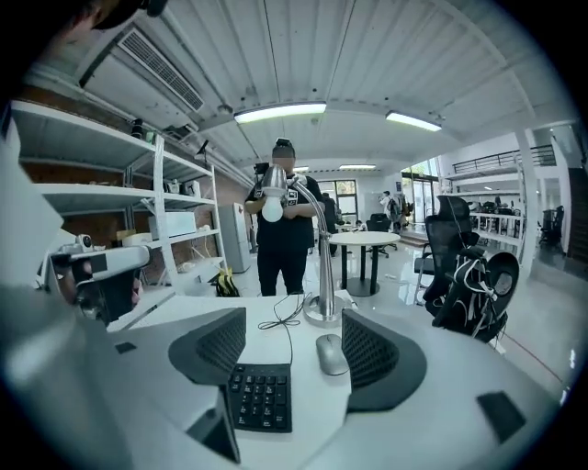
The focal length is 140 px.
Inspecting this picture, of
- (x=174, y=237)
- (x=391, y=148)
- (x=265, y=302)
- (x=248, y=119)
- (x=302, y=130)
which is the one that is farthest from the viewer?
(x=391, y=148)

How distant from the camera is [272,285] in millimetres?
1292

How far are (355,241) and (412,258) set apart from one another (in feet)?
7.191

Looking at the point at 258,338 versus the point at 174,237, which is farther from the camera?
the point at 174,237

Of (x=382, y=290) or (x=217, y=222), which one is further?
(x=217, y=222)

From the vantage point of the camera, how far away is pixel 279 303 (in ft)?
1.602

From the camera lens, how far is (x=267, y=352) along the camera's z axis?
11.11 inches

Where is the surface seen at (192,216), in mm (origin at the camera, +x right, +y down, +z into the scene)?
(-1188, -291, 1455)

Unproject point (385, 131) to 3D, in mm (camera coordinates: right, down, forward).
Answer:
(2094, -2422, 2274)

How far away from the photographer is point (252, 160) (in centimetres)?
352.8

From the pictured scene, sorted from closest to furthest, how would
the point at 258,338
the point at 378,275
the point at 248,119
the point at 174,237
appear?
1. the point at 258,338
2. the point at 174,237
3. the point at 248,119
4. the point at 378,275

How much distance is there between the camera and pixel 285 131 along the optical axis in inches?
96.00

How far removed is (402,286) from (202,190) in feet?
12.417

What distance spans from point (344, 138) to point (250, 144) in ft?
7.214

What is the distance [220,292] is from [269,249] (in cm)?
111.6

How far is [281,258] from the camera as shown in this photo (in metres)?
1.159

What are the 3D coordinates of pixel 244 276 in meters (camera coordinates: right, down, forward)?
(-0.964, 0.759, 2.754)

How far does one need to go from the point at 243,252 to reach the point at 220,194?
162.1 centimetres

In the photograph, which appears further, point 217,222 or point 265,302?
point 217,222

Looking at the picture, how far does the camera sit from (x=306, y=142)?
2.946 meters

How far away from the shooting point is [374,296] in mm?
1529

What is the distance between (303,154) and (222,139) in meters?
2.120

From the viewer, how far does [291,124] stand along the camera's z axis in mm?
2214
